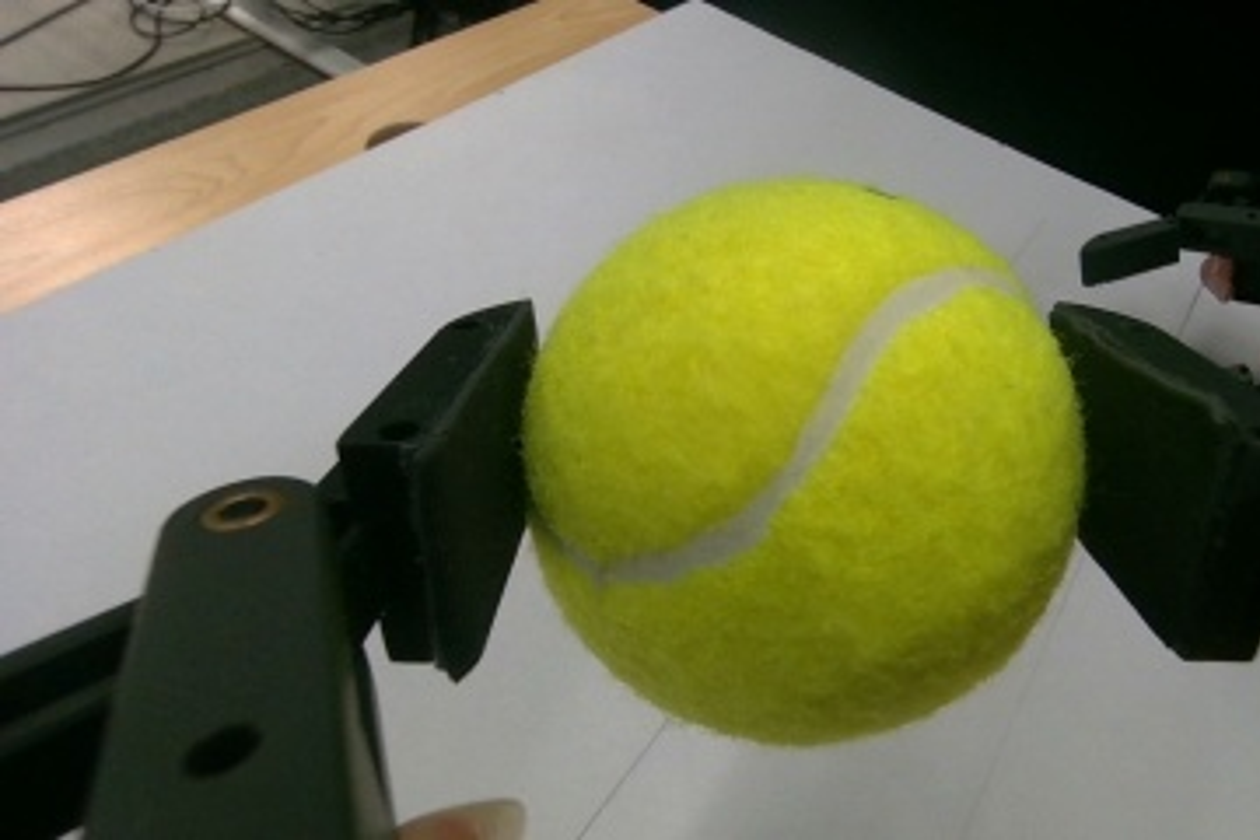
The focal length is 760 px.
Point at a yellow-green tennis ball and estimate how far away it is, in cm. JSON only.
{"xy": [806, 425], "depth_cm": 7.5}
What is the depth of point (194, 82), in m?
1.586
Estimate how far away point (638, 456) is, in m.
0.080
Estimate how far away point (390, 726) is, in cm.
22.4
